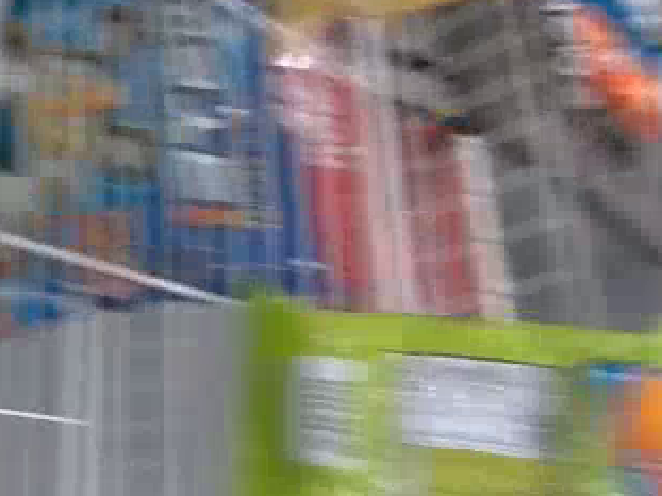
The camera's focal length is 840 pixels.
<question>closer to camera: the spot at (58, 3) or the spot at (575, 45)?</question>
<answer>The spot at (58, 3).</answer>
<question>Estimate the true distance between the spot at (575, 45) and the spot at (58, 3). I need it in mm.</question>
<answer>1059 millimetres.</answer>
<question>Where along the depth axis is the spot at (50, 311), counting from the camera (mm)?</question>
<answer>471 millimetres.</answer>
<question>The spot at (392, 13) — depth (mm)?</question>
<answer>443 millimetres.</answer>
